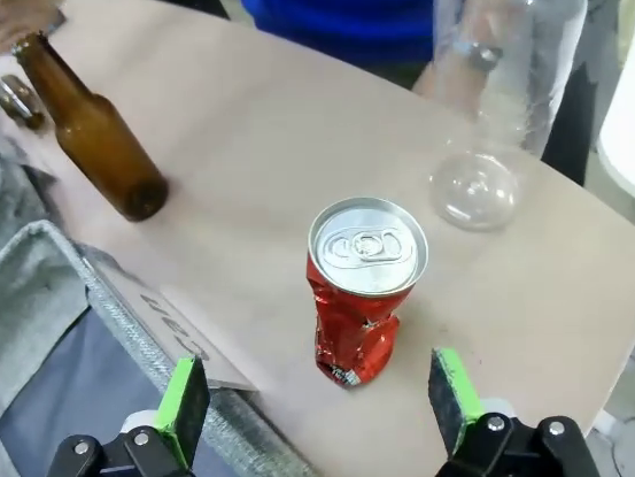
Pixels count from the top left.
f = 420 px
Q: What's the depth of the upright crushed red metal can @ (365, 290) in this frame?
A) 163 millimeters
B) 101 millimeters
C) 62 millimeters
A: A
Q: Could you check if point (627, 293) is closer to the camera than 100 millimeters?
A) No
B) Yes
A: A
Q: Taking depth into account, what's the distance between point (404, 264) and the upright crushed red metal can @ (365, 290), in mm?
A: 22 millimeters.
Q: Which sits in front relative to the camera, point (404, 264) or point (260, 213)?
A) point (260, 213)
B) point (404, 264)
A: B
